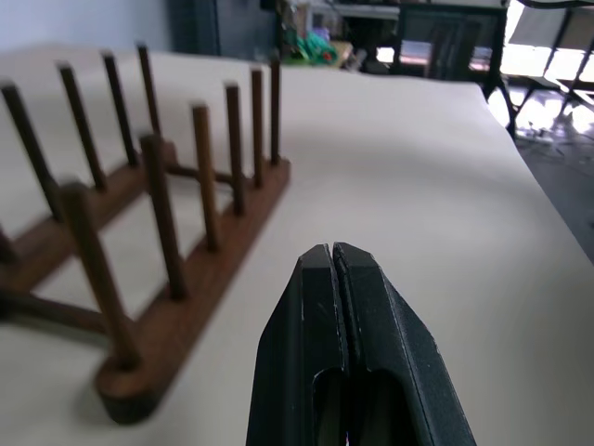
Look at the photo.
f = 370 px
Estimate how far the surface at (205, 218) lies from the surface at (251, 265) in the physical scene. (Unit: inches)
~1.7 in.

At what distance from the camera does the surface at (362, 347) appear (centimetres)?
~6.2 cm.

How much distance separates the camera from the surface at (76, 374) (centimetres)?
~15.6 cm.

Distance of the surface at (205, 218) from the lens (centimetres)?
~19.3 cm.

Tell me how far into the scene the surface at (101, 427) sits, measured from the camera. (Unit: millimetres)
~138 mm.

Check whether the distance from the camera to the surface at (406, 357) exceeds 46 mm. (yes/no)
Yes.

